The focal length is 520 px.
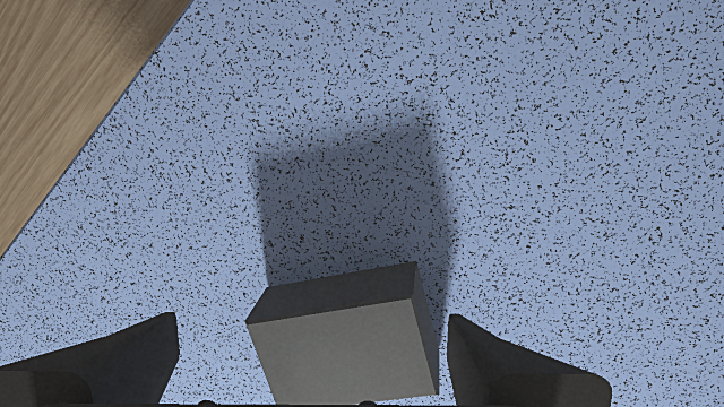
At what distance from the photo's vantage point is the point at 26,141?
1.03 metres

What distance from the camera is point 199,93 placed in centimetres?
23.4

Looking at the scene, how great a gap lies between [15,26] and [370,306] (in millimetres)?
1040

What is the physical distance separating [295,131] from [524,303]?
134 mm

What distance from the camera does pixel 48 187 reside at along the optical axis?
105.5cm

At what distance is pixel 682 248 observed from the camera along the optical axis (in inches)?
8.90

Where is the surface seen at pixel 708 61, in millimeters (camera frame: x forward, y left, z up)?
(200, -134, 55)

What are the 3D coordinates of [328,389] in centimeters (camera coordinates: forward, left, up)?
(23.7, 1.5, -8.5)

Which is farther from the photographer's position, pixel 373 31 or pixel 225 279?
pixel 225 279

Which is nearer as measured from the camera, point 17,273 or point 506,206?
point 506,206

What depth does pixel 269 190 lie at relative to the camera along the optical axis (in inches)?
9.65

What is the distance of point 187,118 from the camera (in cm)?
23.9

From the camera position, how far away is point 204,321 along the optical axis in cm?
27.6

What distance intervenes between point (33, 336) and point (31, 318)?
0.040ft

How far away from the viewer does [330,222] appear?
24.6cm

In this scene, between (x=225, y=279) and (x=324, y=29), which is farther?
(x=225, y=279)

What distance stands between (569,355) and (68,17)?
101.2 cm
